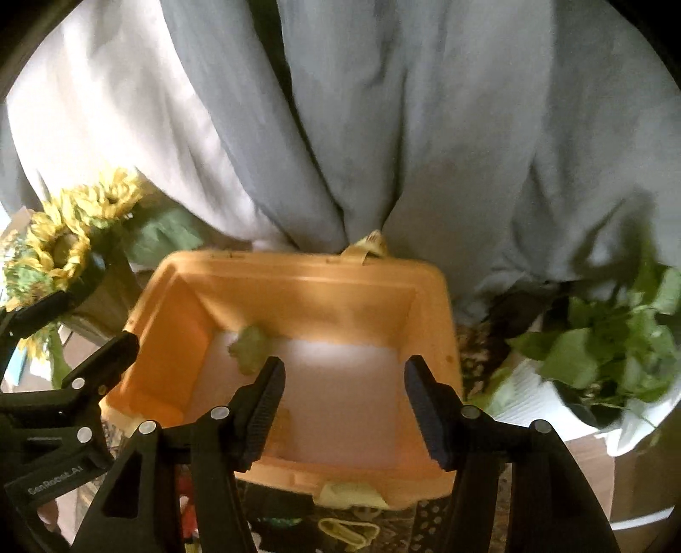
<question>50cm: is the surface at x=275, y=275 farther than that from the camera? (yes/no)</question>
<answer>no</answer>
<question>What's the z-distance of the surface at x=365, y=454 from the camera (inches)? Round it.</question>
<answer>The surface at x=365, y=454 sits about 10in away.</answer>
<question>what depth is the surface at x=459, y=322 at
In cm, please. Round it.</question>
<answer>33cm or so.</answer>
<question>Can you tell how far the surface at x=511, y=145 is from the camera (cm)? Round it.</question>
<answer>Depth: 12cm.</answer>
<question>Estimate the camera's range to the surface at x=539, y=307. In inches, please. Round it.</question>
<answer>Depth: 11in.</answer>
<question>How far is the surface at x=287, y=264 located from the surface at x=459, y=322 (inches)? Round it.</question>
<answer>~9in</answer>
